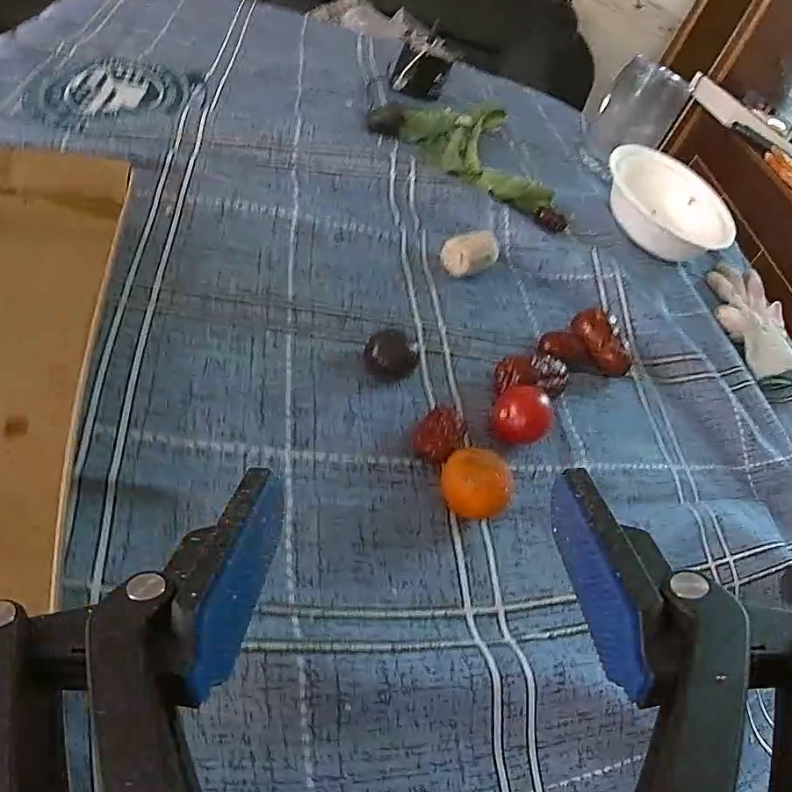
1. Would a 7.4 centimetres slot accommodate the orange near (476, 484) widthwise?
1. No
2. Yes
2.
2. Depth reading at the orange near (476, 484)?
1. 21.4 centimetres
2. 42.0 centimetres
1.
3. Based on this photo, what's the distance between the white bowl near (662, 187) and the orange near (476, 484)?
1. 90.7 centimetres
2. 182.4 centimetres
3. 45.1 centimetres
3.
